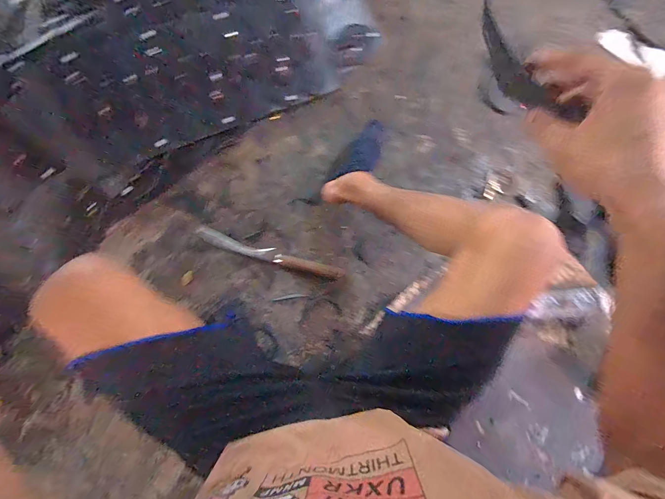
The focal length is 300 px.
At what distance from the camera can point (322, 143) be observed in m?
0.87

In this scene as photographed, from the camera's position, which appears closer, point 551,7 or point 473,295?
point 473,295

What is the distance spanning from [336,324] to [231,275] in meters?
0.30

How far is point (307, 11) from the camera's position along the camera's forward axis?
0.81m

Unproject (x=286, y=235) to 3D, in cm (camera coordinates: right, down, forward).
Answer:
(-12.1, -3.7, 77.8)

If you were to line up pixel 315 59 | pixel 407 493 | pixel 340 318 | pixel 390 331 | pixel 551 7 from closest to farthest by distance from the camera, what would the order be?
1. pixel 407 493
2. pixel 390 331
3. pixel 340 318
4. pixel 315 59
5. pixel 551 7

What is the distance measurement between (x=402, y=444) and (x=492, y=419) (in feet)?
1.48

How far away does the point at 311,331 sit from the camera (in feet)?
2.40

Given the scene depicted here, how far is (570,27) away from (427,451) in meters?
1.45

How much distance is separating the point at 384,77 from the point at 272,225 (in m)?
0.56

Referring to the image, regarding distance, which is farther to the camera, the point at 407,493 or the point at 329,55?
the point at 329,55

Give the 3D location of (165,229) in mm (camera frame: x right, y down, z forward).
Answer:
(-426, -50, 753)

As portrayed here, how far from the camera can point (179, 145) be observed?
74.5 centimetres

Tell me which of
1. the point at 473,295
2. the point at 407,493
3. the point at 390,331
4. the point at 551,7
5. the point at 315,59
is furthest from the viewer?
the point at 551,7

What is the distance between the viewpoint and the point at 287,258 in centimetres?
75.5

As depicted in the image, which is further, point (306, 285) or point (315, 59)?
point (315, 59)

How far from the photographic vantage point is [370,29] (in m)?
0.86

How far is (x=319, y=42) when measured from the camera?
824 millimetres

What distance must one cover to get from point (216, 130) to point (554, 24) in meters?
1.25

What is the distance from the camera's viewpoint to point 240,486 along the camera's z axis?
1.009 ft

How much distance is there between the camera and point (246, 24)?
30.43 inches

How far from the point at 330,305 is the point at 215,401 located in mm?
321

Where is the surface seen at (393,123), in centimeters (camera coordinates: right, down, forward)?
(18.3, -37.8, 88.8)
